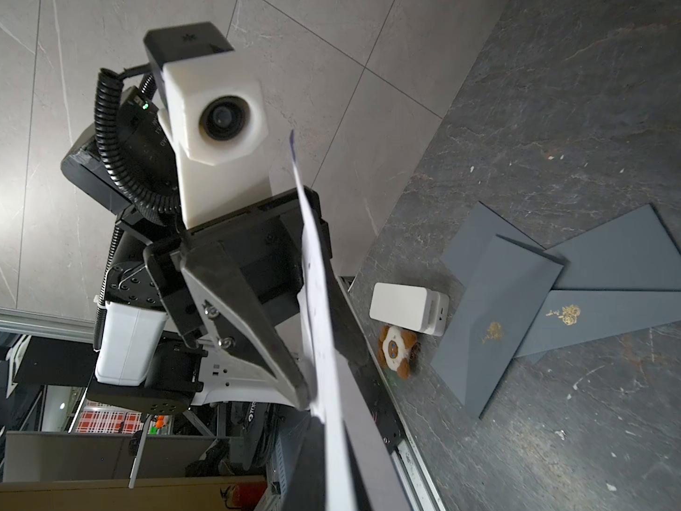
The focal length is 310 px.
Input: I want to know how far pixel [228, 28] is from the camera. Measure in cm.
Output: 52.7 centimeters.
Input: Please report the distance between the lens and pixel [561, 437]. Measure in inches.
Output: 14.0 inches.
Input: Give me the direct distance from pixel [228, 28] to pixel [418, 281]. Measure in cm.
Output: 53.4 centimeters.
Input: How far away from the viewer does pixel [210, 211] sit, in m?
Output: 0.164 meters.
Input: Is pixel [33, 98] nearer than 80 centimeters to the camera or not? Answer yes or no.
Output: Yes.
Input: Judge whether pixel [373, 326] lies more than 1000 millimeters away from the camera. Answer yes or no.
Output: No.
